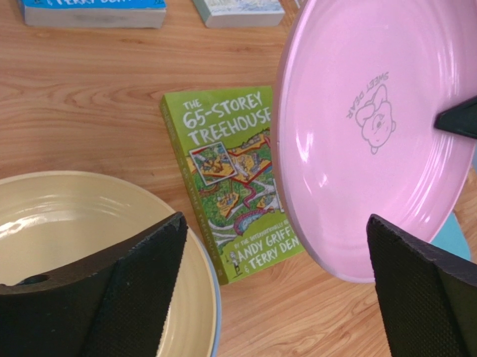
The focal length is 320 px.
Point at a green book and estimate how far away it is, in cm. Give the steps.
Pixel: (218, 119)
Edge pixels: (213, 90), (270, 266)
Size in the image = √((270 − 213)² + (266 − 90)²) = 185 px
Real size ≈ 19.5 cm
Depth = focal length × real size / size in the image = 320 × 19.5 / 185 = 33.7 cm
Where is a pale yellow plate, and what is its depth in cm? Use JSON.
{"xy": [37, 219], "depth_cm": 23.8}
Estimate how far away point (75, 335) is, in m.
0.068
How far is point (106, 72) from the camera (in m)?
0.321
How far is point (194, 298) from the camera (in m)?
0.268
